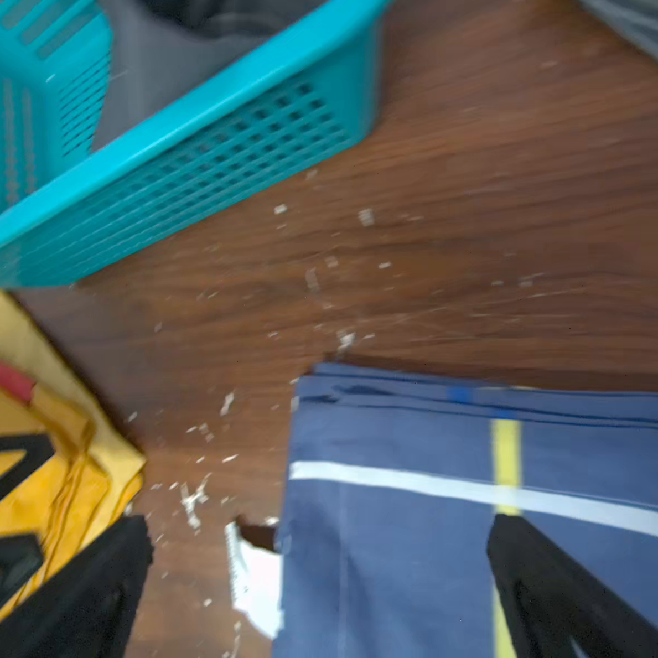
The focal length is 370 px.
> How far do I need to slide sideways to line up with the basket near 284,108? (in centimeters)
0.5 cm left
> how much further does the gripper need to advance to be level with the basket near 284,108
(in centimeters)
11.5 cm
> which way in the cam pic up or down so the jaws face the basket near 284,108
up
